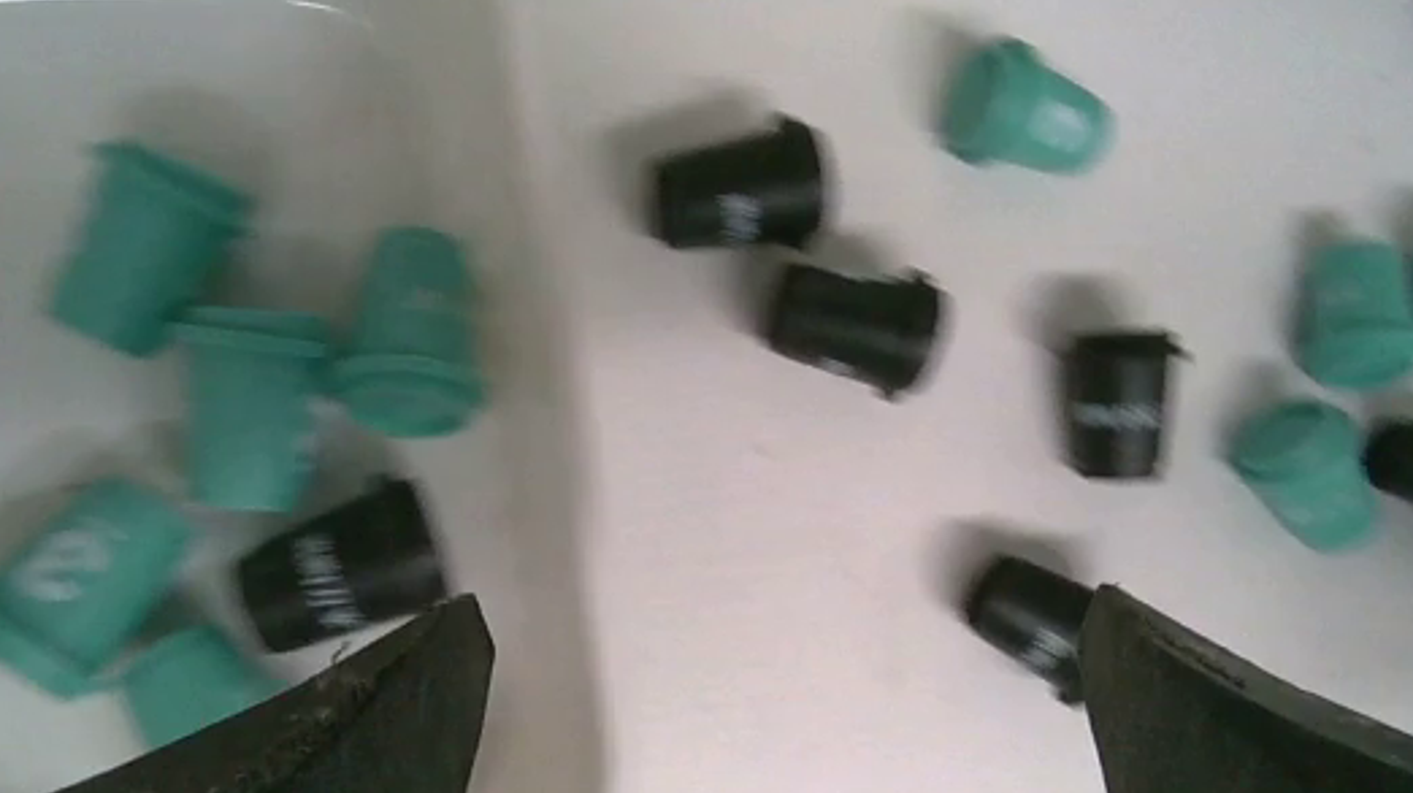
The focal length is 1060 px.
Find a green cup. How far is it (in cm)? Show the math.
Location: (85, 583)
Endpoints: (27, 542), (136, 627)
Size in pixels = √((136 - 27)² + (627 - 542)²) = 138 px
Real size ≈ 2.7 cm
Distance from the camera = focal length · real size / size in pixels = 1060 · 2.7 / 138 = 20.7 cm
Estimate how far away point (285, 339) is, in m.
0.22
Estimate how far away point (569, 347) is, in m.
0.22
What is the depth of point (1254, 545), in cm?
34.5
